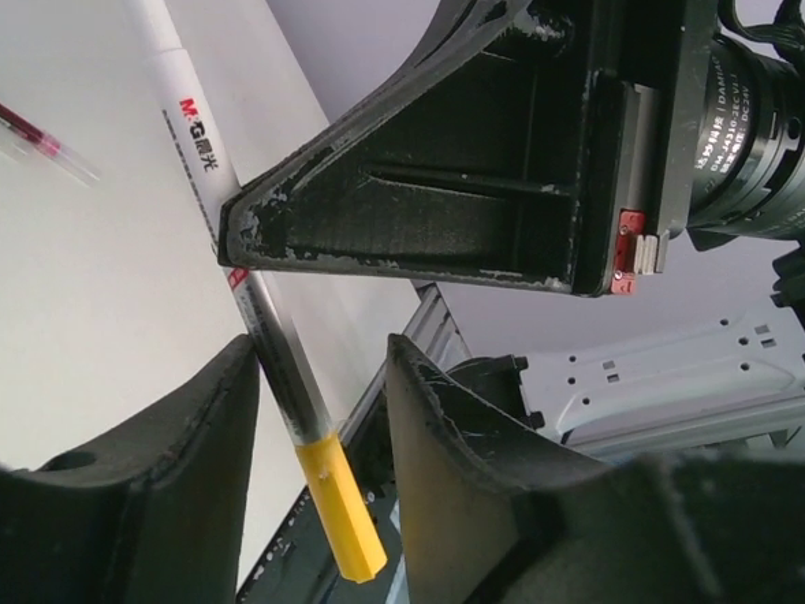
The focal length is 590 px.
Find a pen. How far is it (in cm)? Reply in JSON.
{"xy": [56, 152], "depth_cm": 36.4}
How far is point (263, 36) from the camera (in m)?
0.679
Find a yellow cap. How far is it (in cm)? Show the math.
Location: (358, 550)
Edges: (321, 518), (364, 502)
Apparent size = √((364 − 321)² + (518 − 502)²) = 46 px
Real size ≈ 1.1 cm
Depth = focal length × real size / apparent size = 590 × 1.1 / 46 = 14.1 cm
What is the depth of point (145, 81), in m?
0.469
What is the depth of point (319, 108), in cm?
73.4
